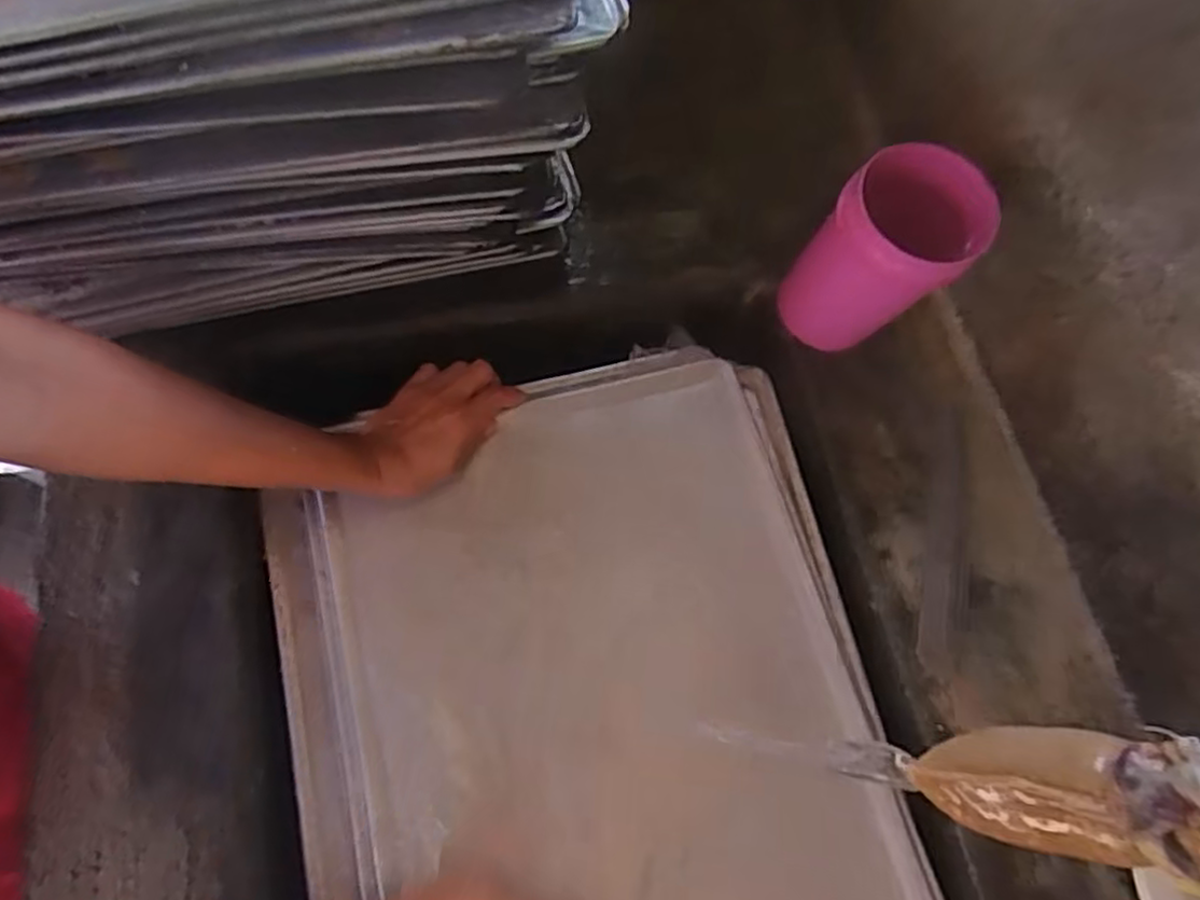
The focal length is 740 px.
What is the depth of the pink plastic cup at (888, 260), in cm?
50.3
